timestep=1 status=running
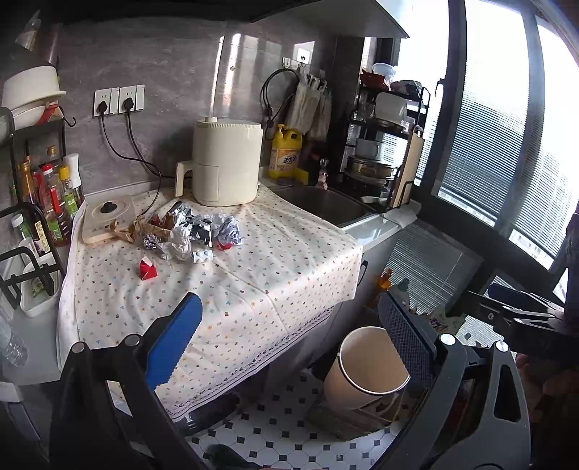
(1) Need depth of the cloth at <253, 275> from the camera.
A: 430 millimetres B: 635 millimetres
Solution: A: 430 millimetres
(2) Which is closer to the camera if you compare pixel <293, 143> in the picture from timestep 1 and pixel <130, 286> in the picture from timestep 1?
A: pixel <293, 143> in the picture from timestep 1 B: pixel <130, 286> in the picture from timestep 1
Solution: B: pixel <130, 286> in the picture from timestep 1
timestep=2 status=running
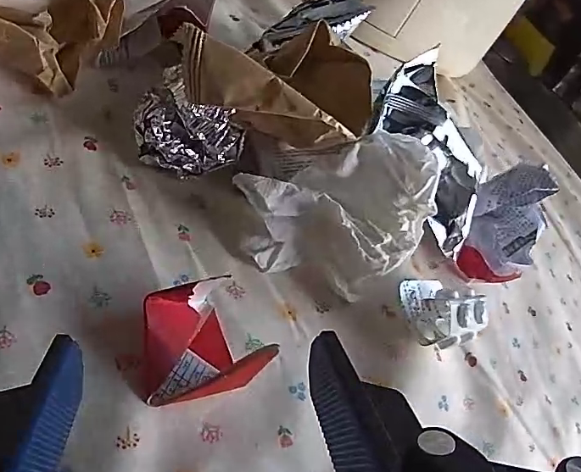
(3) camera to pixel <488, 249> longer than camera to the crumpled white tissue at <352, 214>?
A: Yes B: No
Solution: A: Yes
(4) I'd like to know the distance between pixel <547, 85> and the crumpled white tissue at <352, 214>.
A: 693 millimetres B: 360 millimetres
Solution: A: 693 millimetres
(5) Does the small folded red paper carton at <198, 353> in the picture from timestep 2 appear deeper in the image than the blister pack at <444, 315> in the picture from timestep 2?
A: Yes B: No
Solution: B: No
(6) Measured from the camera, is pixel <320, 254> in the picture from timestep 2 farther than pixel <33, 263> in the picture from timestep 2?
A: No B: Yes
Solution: B: Yes
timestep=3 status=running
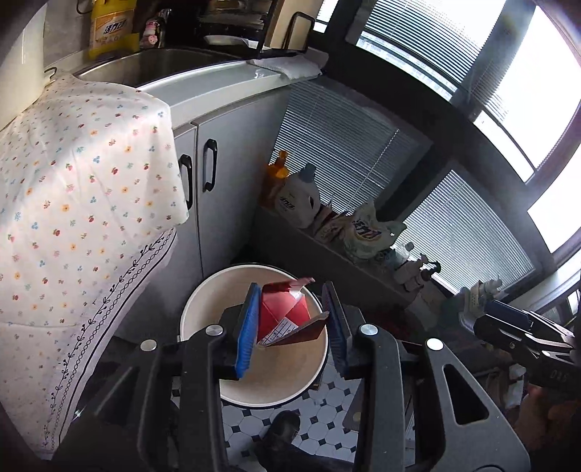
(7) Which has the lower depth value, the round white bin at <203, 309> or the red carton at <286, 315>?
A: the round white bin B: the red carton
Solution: B: the red carton
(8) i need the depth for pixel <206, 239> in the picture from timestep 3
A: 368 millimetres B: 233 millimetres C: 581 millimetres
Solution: C: 581 millimetres
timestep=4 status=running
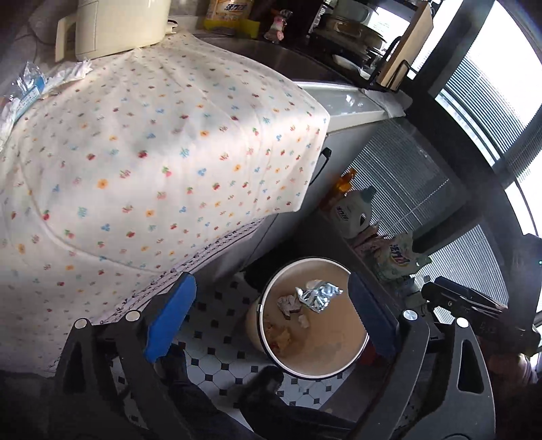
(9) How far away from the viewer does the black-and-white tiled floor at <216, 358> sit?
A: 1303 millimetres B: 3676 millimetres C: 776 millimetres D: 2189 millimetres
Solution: C: 776 millimetres
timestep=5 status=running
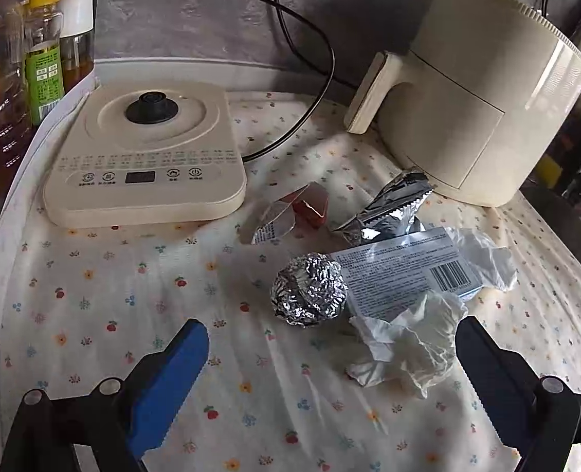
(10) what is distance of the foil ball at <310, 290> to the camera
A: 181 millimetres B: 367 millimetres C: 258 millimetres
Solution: A: 181 millimetres
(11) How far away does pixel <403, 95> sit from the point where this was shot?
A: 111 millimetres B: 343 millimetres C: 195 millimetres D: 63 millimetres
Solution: B: 343 millimetres
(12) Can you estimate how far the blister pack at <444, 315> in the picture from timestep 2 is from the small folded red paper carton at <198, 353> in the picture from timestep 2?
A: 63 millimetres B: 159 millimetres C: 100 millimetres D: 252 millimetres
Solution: C: 100 millimetres
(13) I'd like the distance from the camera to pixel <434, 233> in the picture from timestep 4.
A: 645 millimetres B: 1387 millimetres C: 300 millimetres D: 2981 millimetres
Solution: A: 645 millimetres
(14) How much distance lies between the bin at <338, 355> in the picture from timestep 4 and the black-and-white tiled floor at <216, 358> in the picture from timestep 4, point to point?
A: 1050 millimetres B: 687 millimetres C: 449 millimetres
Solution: B: 687 millimetres
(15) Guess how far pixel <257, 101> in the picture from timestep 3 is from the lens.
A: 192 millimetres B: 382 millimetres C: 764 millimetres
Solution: B: 382 millimetres
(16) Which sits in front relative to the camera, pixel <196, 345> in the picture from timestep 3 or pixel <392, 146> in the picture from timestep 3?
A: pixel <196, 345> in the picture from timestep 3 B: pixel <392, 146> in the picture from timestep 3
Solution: A: pixel <196, 345> in the picture from timestep 3
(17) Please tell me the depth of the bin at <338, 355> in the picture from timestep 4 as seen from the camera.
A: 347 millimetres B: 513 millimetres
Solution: A: 347 millimetres
